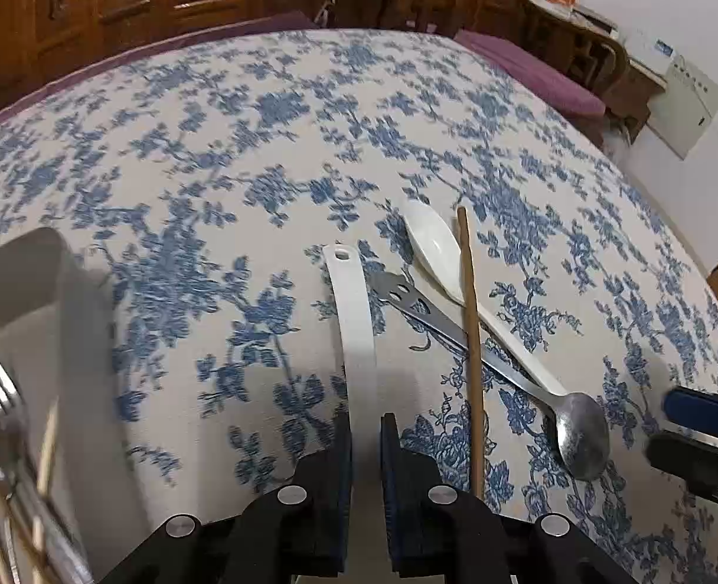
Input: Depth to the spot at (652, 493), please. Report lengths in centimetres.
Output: 13.5 cm
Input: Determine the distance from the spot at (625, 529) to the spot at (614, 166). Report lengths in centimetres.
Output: 40.0 cm
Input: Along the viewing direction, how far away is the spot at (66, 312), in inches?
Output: 4.2 in
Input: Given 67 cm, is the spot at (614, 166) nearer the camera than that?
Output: yes
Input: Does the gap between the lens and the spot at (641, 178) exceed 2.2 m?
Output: no
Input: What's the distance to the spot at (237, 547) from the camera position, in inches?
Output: 2.2 in
